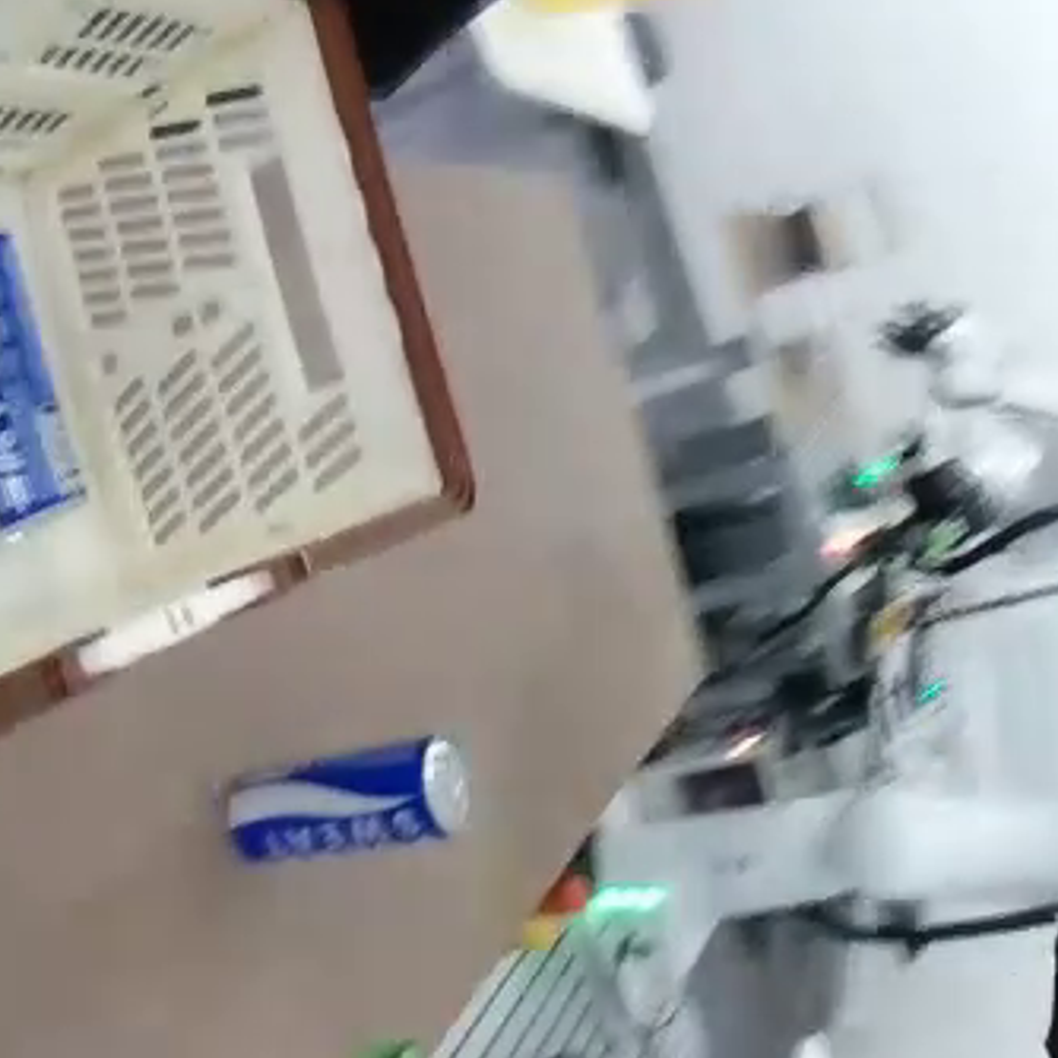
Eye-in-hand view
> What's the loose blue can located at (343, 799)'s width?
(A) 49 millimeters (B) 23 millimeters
A
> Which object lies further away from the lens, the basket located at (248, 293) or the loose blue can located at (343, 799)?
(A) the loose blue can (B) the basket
A
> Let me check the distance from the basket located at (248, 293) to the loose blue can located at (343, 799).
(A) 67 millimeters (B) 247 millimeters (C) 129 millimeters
B
